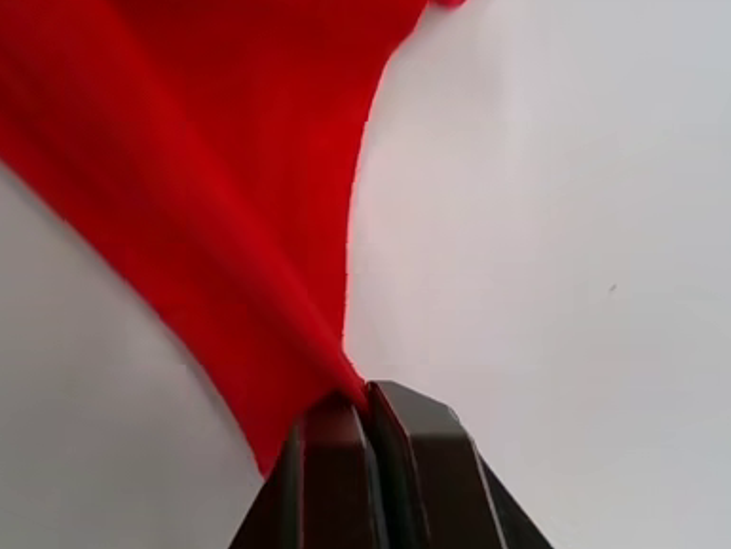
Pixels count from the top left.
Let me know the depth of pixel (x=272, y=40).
4.0 in

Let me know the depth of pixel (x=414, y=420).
3.0 in

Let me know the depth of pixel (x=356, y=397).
3.6 in

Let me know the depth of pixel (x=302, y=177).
4.1 in

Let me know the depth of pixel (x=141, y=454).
3.9 in

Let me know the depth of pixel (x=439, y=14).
4.5 in

